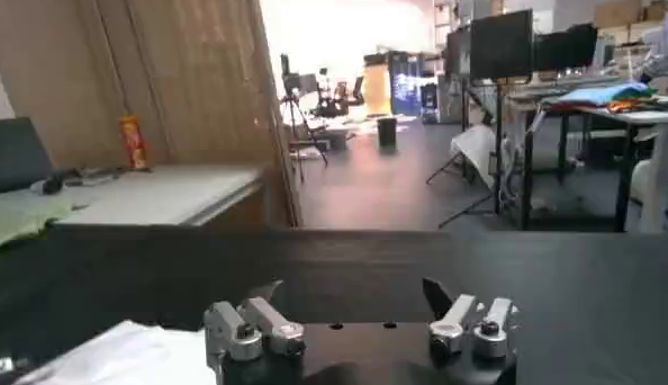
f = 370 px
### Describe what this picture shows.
A robot gripper with metal linkages is in front of a dark surface, with a cluttered workshop-like room behind it containing tables, screens, stands and a wooden panel.

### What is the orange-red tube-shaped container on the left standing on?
A white table

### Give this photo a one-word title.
Workshop

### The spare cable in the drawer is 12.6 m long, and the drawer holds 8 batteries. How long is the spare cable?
12.6 m

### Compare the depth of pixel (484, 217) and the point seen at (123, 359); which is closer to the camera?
It's the point seen at (123, 359).

